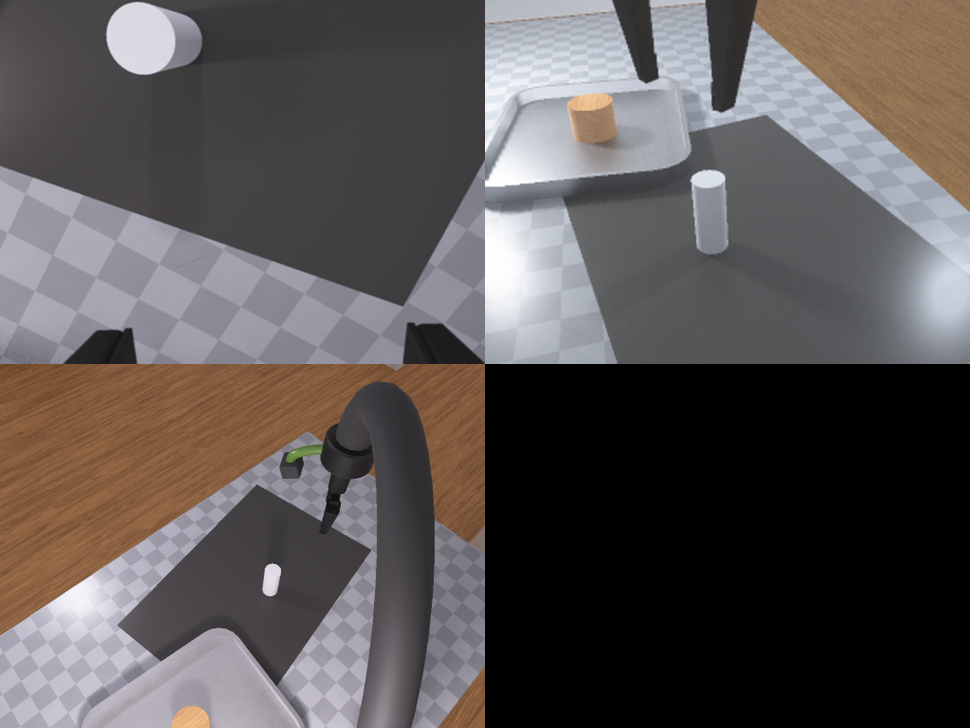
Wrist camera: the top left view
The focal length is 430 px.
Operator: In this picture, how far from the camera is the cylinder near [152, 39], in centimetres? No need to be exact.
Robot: ~19 cm
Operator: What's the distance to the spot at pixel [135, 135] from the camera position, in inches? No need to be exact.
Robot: ~11 in
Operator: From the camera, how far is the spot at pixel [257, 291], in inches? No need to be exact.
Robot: ~12 in
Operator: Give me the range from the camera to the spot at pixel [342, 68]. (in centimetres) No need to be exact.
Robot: ~26 cm
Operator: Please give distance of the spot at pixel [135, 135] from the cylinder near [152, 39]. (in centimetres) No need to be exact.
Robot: ~10 cm
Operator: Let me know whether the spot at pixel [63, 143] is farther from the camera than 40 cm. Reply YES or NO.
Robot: NO
